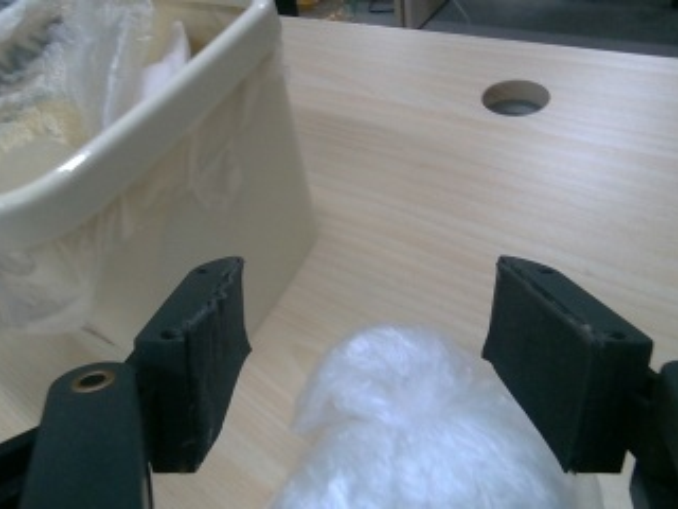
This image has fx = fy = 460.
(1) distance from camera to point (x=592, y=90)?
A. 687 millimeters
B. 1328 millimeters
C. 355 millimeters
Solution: C
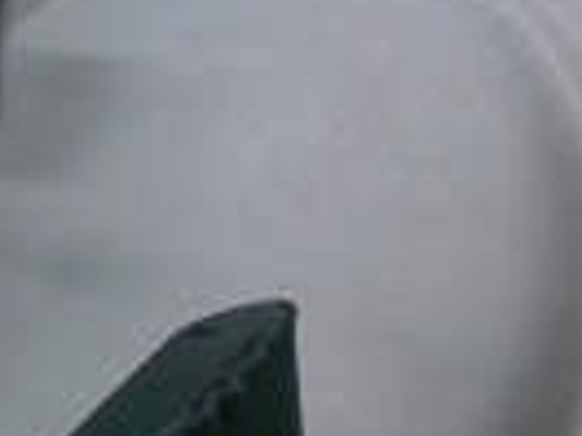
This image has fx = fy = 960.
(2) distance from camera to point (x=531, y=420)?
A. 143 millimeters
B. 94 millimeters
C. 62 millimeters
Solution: A
